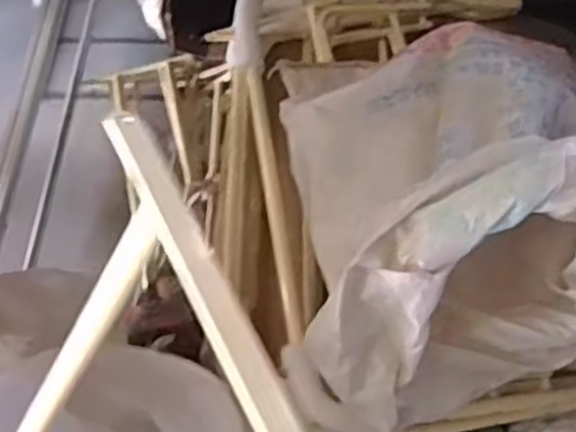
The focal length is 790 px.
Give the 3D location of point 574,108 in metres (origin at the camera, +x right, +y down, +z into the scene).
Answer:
(0.382, -0.143, 1.032)

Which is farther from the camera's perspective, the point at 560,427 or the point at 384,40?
the point at 384,40

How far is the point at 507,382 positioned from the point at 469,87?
38.4cm

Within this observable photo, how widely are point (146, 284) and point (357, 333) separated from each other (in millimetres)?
745

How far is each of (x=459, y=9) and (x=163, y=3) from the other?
646mm

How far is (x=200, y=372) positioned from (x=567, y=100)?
603mm

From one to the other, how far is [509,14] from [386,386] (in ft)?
2.951

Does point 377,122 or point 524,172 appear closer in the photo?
point 524,172

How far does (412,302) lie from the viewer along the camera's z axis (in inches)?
32.20

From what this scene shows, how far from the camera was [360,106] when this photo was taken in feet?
3.427

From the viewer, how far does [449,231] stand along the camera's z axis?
31.84 inches

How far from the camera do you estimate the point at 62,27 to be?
1974mm

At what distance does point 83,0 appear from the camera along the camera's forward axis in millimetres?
2026

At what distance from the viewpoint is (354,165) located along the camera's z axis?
3.309 feet

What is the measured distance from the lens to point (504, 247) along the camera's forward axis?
3.657 feet

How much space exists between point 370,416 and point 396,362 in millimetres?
70

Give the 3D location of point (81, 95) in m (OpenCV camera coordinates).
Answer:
(-0.472, -0.277, 1.824)

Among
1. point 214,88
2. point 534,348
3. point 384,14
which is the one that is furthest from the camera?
point 214,88

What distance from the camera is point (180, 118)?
70.91 inches

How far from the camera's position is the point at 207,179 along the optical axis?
62.94 inches

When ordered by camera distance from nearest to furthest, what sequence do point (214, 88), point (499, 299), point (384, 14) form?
1. point (499, 299)
2. point (384, 14)
3. point (214, 88)

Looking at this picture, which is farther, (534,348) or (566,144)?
(534,348)

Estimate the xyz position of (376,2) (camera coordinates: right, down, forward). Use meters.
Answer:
(0.161, -0.384, 1.408)
